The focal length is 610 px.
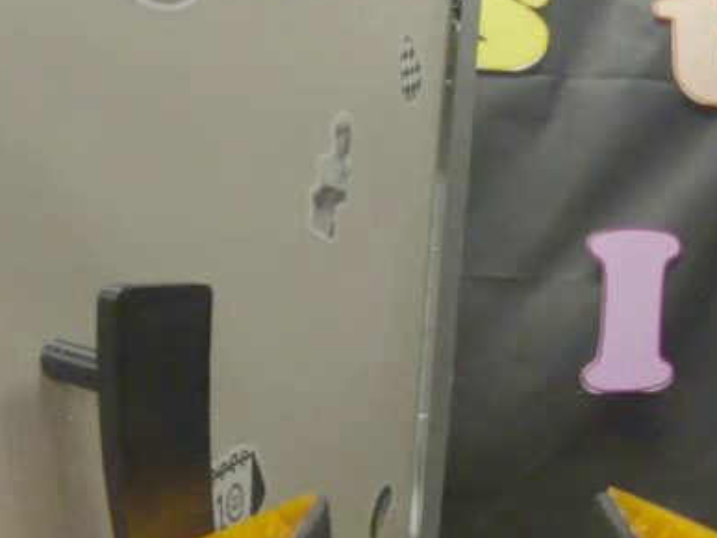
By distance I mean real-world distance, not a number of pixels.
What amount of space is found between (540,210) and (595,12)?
438 mm

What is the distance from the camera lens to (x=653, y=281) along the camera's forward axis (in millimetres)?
901

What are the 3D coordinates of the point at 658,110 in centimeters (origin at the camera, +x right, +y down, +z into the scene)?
(49.9, -31.5, 90.8)

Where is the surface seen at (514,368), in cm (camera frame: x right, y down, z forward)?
(24.9, 18.4, 94.5)

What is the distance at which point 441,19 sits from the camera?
0.414 meters

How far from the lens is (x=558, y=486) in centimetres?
93.3

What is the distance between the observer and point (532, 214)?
3.115 feet

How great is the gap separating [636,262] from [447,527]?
616mm

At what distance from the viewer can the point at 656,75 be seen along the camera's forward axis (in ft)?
2.983

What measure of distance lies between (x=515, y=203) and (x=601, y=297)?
0.738 ft

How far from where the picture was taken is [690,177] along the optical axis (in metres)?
0.895

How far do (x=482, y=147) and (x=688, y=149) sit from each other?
35.4 centimetres

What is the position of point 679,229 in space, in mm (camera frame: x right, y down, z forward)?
(523, -79, 898)

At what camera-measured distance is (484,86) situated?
3.182 feet

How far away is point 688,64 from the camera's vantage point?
2.938 feet

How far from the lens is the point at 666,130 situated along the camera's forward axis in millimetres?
905

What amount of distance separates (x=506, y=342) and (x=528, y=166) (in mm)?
333

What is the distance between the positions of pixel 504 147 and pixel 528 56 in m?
0.196
